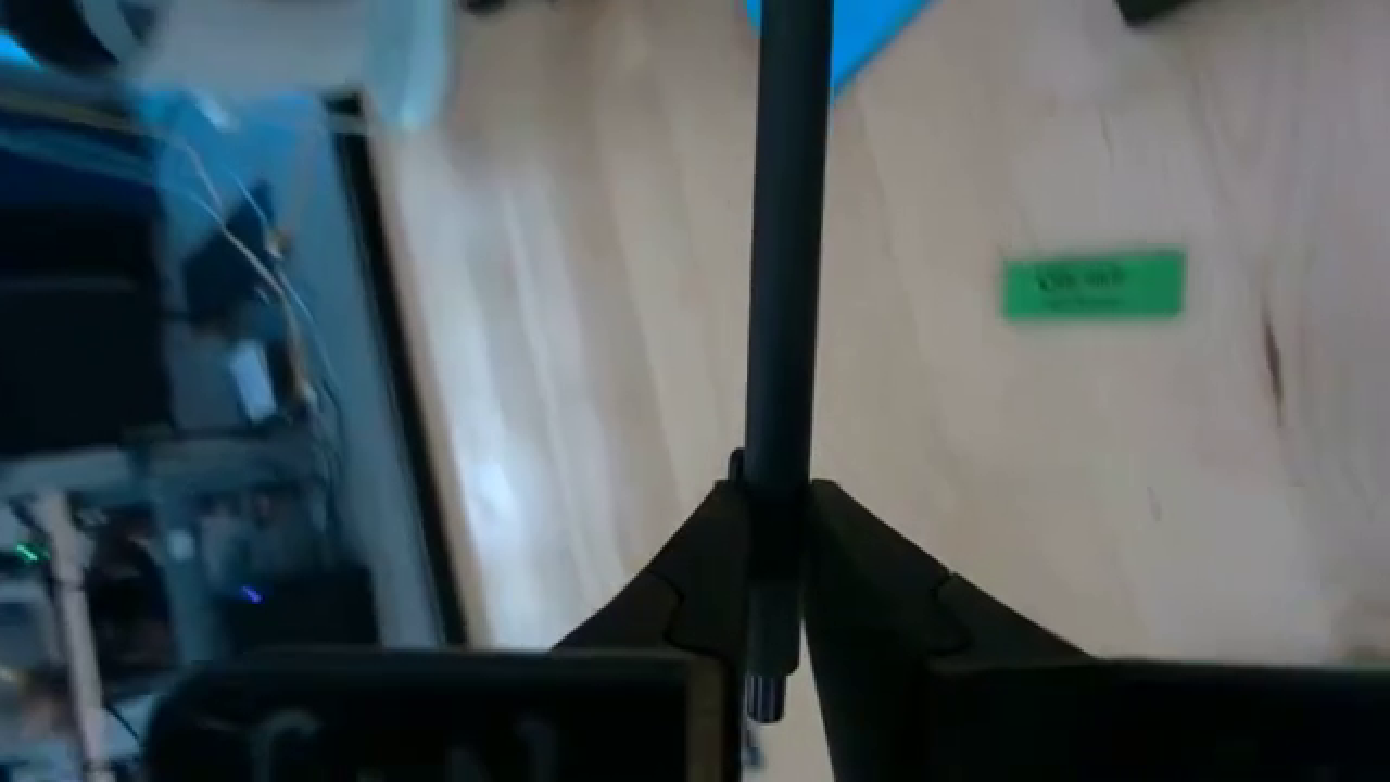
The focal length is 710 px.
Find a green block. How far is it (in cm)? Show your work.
Pixel: (1097, 285)
Edge pixels: (1093, 256), (1094, 319)
Size in pixels = sqrt((1094 - 1093)^2 + (319 - 256)^2) = 63 px
Actual size ≈ 2.0 cm
Distance from the camera = focal length * actual size / size in pixels = 710 * 2.0 / 63 = 22.5 cm
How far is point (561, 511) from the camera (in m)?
0.41
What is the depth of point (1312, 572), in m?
0.19
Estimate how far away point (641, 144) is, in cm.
34.3
